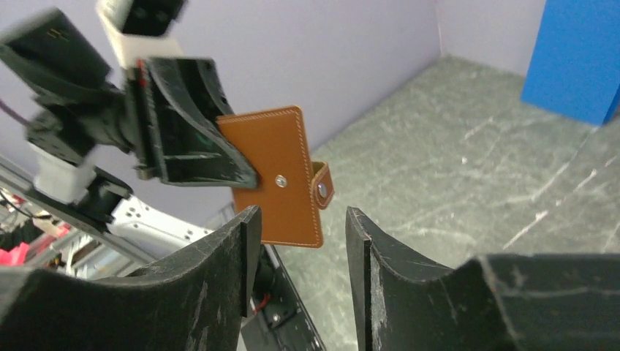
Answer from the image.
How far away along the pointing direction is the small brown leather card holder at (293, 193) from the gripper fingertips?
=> roughly 5.6 centimetres
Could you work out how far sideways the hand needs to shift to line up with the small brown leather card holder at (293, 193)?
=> left: 1.1 centimetres
